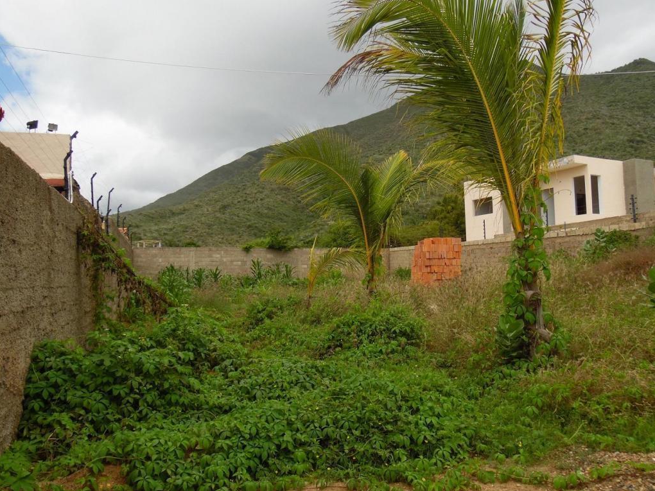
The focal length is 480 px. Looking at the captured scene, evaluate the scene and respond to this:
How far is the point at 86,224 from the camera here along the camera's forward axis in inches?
200

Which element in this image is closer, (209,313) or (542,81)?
(542,81)

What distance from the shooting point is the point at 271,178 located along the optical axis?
25.1 ft

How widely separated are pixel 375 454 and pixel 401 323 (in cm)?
329

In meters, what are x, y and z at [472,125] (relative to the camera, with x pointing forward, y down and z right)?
(4.75, -1.19, 1.44)

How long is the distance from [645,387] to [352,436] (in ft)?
7.37

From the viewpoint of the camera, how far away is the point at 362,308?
801 centimetres

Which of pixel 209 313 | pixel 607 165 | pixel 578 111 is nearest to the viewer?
pixel 209 313

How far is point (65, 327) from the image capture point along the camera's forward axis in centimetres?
421

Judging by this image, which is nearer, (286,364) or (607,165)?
(286,364)

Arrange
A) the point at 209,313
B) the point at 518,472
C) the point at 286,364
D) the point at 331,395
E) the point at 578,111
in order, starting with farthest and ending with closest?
the point at 578,111 > the point at 209,313 > the point at 286,364 > the point at 331,395 > the point at 518,472

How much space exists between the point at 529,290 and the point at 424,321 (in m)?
2.14

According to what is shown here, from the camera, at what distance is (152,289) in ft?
19.9

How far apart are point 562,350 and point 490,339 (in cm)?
89

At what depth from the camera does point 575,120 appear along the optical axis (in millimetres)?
33912

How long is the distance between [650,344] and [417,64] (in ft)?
11.3

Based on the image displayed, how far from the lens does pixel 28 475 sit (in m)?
2.39

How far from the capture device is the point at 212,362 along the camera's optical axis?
4960mm

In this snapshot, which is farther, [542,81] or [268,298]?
[268,298]

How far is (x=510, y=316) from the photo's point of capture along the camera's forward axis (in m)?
4.48

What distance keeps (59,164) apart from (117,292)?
145 inches

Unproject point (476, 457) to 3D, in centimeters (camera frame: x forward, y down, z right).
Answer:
(314, 139, 98)

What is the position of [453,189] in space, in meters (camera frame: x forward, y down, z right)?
(8.37, -0.98, 2.21)
